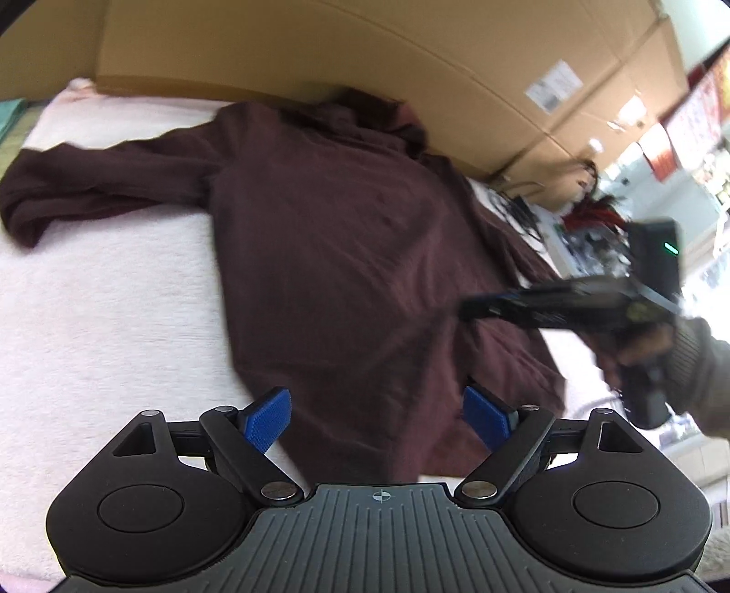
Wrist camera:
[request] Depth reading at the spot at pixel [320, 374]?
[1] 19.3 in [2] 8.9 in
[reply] 2
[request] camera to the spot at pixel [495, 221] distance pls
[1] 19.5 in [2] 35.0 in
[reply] 1
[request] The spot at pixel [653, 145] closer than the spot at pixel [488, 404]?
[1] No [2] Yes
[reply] 1
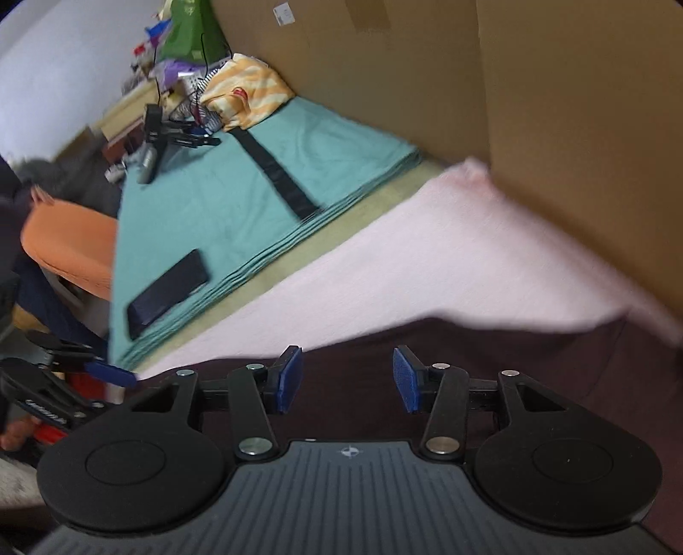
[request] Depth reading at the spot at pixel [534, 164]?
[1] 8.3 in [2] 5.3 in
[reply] 1
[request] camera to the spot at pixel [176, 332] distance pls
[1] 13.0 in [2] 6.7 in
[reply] 1
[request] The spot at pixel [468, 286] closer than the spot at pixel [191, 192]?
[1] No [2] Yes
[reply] 2
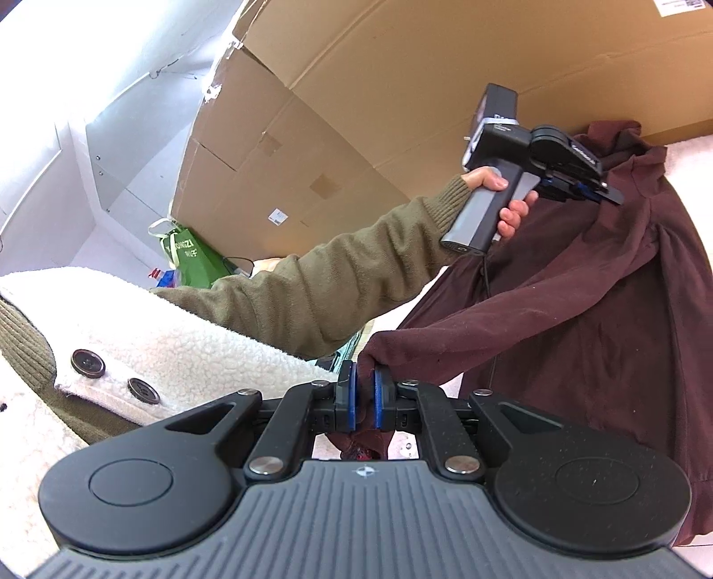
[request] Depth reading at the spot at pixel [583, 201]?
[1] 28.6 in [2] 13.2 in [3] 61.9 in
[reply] 2
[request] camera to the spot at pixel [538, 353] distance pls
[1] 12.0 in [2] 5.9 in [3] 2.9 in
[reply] 1
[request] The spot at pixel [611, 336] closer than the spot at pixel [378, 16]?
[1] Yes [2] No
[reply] 1
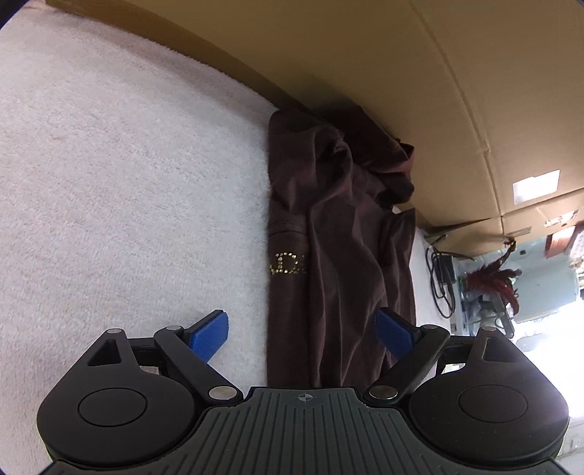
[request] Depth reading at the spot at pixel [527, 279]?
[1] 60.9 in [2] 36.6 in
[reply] 2
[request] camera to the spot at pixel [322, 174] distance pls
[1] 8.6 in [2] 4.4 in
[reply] 1
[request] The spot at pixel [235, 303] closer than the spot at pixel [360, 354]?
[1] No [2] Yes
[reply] 2
